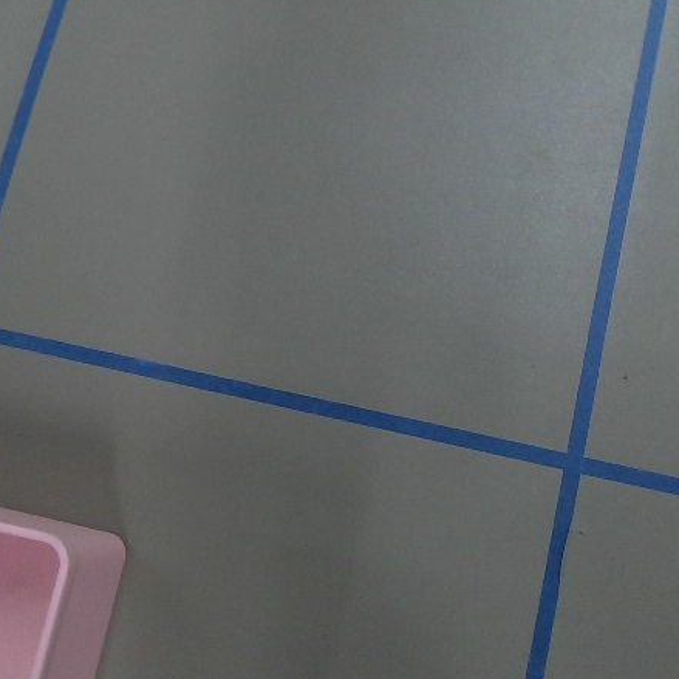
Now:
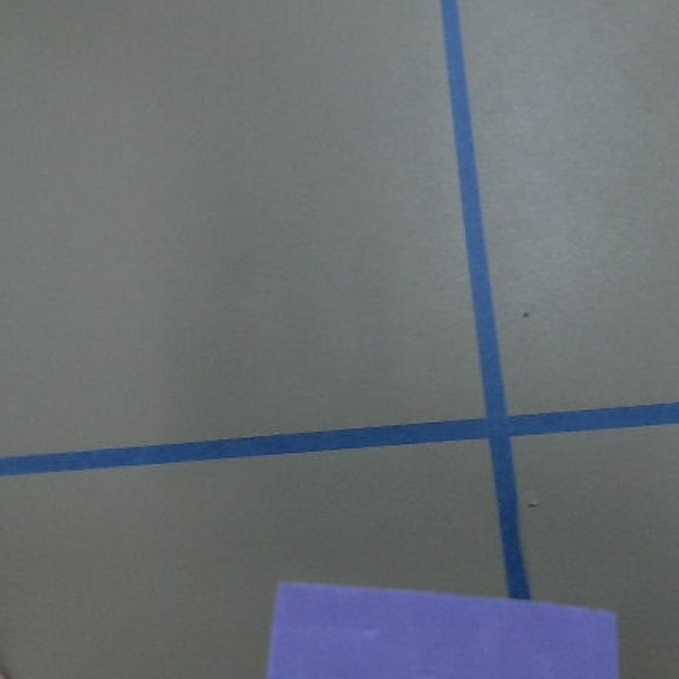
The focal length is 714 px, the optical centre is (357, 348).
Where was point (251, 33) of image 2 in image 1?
[455, 25]
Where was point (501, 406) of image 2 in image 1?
[581, 447]
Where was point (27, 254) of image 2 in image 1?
[202, 178]
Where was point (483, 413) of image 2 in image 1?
[565, 448]
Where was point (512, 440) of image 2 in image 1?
[581, 477]
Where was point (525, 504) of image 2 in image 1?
[576, 531]
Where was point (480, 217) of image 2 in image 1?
[612, 278]
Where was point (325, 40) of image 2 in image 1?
[522, 58]
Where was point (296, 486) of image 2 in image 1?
[396, 460]
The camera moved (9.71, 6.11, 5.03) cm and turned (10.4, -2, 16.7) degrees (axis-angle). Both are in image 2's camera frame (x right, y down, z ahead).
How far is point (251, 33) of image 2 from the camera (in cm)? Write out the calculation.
Same point in image 1: (455, 25)
Lens distortion: small
Corrected for the turn = (455, 25) rotated by (-10.4, 2, -16.7) degrees = (400, 152)
Parallax in x = 400 − 251 = 149 px
Pixels from centre = 400 − 357 = 43 px
Depth = (focal length × move right − pixels from centre × move ahead) ÷ parallax = (714 × 9.71 − 43 × 5.03) ÷ 149 = (6932.94 − 216.29) ÷ 149 = 6716.65 ÷ 149 = 45.1 cm
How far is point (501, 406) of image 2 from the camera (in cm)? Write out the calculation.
Same point in image 1: (581, 447)
Lens distortion: small
Corrected for the turn = (581, 447) rotated by (-10.4, 2, -16.7) degrees = (656, 507)
Parallax in x = 656 − 501 = 155 px
Pixels from centre = 656 − 357 = 299 px
Depth = (focal length × move right − pixels from centre × move ahead) ÷ parallax = (714 × 9.71 − 299 × 5.03) ÷ 155 = (6932.94 − 1503.97) ÷ 155 = 5428.97 ÷ 155 = 35.0 cm
